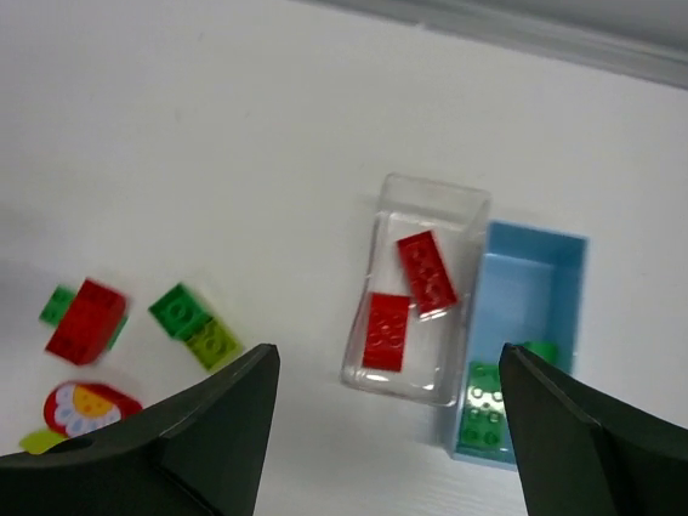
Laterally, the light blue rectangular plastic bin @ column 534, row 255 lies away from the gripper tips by 118 mm right.
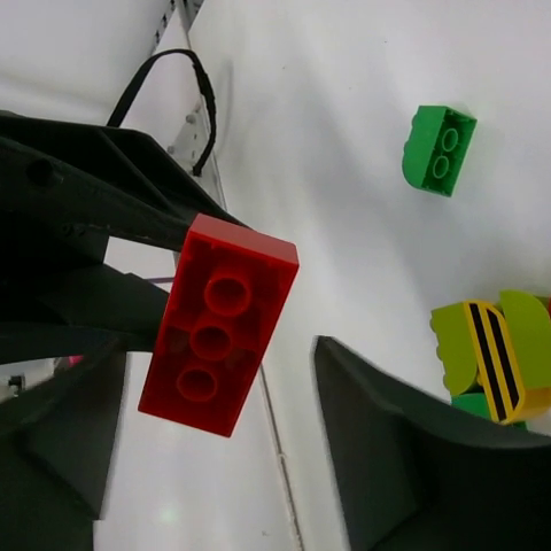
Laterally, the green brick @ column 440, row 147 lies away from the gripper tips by 128 mm right.
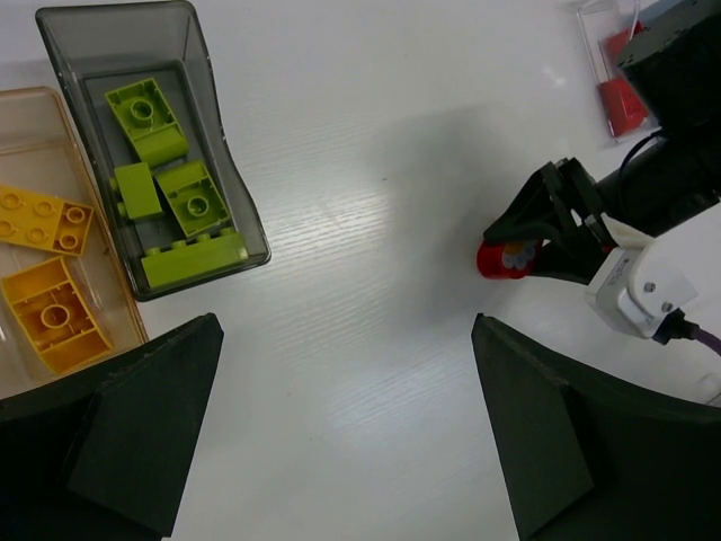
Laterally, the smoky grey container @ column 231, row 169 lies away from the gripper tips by 78 mm left.
